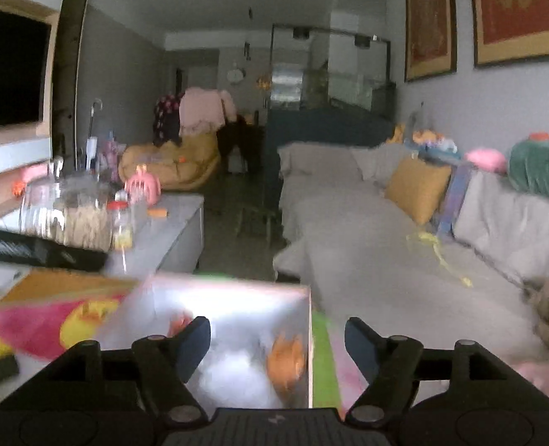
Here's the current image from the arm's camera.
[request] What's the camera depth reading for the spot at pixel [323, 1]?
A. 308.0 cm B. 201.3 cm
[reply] A
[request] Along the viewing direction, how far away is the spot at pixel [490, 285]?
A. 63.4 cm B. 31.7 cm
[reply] A
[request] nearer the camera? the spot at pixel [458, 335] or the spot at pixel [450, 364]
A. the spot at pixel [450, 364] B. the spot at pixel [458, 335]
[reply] A
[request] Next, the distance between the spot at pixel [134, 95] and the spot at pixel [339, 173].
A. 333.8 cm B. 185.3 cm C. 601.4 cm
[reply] A
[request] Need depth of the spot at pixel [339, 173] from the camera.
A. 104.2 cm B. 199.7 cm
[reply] B
